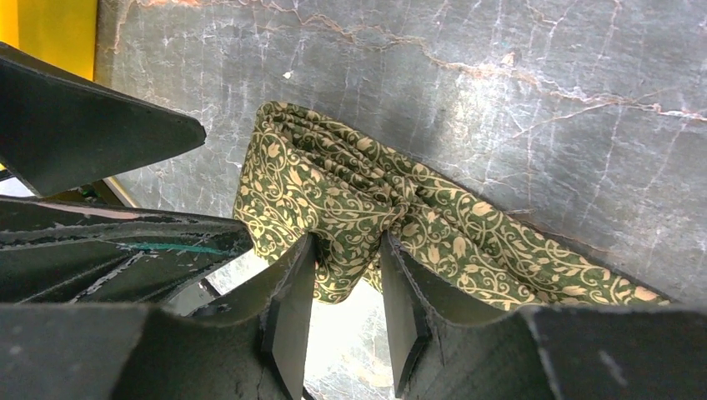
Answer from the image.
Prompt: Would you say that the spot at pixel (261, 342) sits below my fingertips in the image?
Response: yes

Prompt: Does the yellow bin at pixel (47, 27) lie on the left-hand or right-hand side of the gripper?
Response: left

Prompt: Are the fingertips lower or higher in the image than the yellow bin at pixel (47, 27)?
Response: lower

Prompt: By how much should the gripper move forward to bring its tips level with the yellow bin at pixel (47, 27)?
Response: 16.7 centimeters

